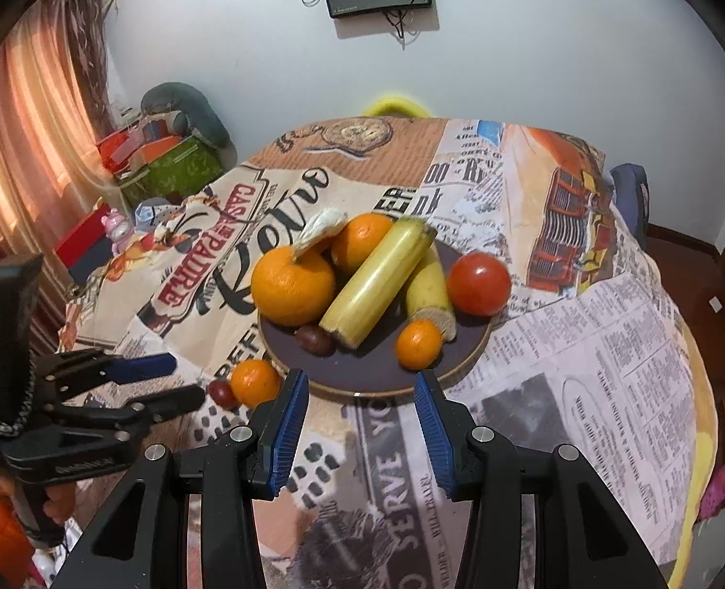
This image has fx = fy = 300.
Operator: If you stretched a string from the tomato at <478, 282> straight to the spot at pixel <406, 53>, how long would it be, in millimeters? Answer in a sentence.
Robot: The vector from the tomato at <478, 282> to the spot at pixel <406, 53> has a length of 1186 millimeters.
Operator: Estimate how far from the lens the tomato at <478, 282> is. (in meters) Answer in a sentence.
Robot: From the viewpoint of this photo, the tomato at <478, 282> is 0.20 meters away.
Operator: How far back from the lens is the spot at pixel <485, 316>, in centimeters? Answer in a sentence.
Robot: In this image, the depth of the spot at pixel <485, 316> is roughly 21 centimeters.
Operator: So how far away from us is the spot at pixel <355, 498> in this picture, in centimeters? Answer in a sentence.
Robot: In this image, the depth of the spot at pixel <355, 498> is roughly 15 centimeters.
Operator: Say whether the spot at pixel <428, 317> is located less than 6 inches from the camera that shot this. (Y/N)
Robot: N
